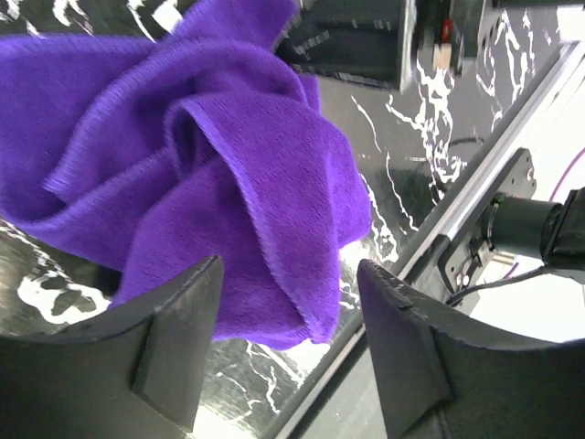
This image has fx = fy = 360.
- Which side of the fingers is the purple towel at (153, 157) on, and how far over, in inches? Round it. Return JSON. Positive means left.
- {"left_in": 3}
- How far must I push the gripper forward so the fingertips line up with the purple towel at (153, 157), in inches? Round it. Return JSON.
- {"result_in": 2}
